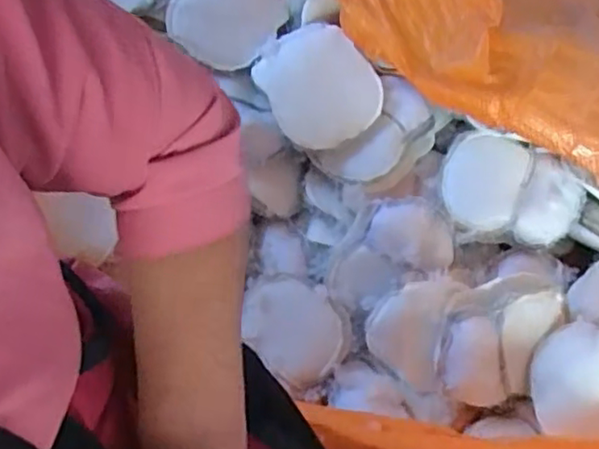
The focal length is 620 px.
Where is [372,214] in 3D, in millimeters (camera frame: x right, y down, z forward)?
(91, -13, 774)

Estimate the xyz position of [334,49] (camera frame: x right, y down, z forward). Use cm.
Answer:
(4.7, -23.1, 79.8)

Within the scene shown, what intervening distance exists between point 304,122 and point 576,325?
412mm

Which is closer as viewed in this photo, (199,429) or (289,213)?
(199,429)

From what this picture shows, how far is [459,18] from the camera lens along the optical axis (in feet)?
1.427

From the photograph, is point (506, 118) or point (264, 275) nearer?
point (506, 118)

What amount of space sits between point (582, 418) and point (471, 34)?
494 mm

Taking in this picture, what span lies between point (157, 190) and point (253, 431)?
17.5 cm

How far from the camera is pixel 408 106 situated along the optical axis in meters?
0.810

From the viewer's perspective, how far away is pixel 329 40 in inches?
31.81

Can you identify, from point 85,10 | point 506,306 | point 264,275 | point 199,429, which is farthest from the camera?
point 264,275

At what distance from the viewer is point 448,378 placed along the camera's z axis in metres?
0.733

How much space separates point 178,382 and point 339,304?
16.54 inches

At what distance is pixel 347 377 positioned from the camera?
0.761 metres

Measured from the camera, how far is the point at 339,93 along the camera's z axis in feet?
2.613

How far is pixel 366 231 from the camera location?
2.539ft

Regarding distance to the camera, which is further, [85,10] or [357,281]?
[357,281]

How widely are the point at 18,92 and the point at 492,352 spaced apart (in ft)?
1.984

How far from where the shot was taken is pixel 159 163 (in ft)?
1.226

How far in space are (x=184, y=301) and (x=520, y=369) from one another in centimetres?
49.6

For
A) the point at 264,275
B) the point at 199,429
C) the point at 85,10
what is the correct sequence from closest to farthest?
the point at 85,10 < the point at 199,429 < the point at 264,275

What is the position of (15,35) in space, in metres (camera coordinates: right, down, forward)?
(-0.115, -0.077, 0.252)

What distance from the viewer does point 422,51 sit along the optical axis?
0.427 metres
